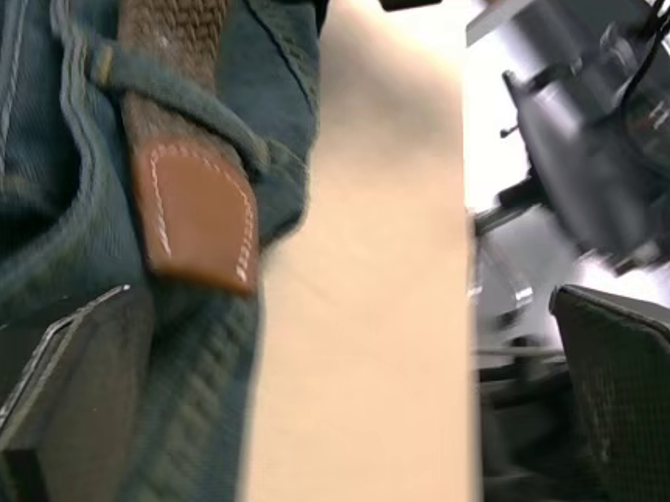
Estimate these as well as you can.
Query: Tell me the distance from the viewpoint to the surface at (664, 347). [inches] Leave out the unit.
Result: 2.9
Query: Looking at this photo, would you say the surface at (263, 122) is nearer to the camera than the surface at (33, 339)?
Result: No
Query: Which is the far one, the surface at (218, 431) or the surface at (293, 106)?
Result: surface at (293, 106)
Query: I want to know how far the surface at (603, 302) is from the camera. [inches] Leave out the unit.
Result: 3.5
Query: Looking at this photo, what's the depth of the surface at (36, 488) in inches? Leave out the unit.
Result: 2.3
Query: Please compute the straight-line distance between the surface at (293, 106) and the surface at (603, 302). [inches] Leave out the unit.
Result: 5.9
